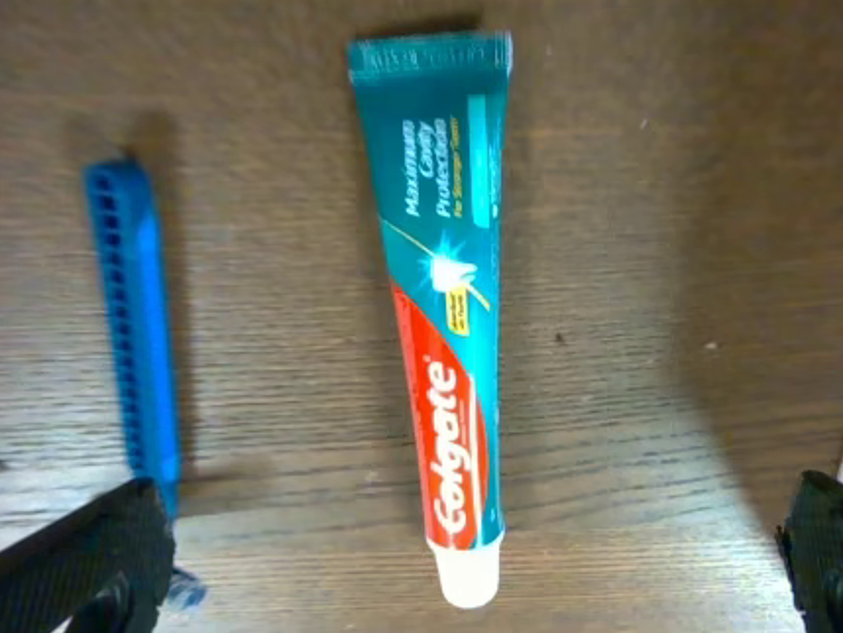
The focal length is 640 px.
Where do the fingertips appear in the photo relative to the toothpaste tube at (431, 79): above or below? In the photo, the fingertips are below the toothpaste tube at (431, 79).
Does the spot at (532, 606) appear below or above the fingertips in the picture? In the picture, the spot at (532, 606) is below the fingertips.
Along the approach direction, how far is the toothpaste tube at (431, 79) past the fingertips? Along the tool axis, the toothpaste tube at (431, 79) sits beyond the tool tip by 6.8 centimetres.
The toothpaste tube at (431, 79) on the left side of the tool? yep
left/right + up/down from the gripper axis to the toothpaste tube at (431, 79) The alignment correction needed for the toothpaste tube at (431, 79) in gripper coordinates is 1.0 centimetres left and 5.2 centimetres up.
